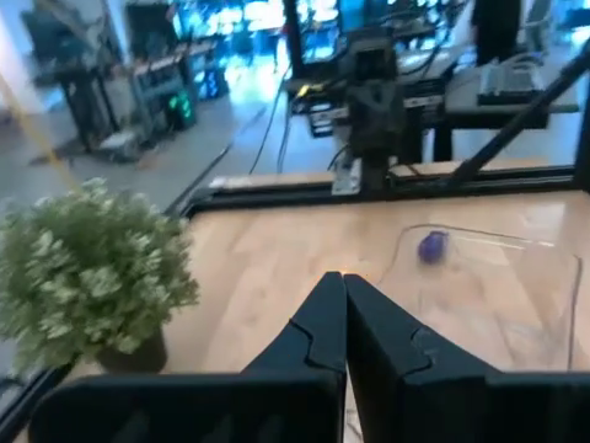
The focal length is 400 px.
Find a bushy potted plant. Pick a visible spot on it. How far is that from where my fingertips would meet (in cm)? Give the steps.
Where the fingertips would meet: pixel (347, 295), depth: about 11.0 cm
Bushy potted plant: pixel (81, 288), depth: about 32.4 cm
Ahead = object depth - fingertip depth = 32.4 - 11.0 = 21.4 cm
Right of the fingertips: about -19.8 cm
Down from the fingertips: about 3.3 cm
Distance = sqrt(ahead^2 + right^2 + down^2) = sqrt(21.4^2 + (-19.8)^2 + 3.3^2) = 29.3 cm
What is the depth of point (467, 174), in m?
0.71
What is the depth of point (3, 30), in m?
3.81
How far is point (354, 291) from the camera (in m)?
0.10
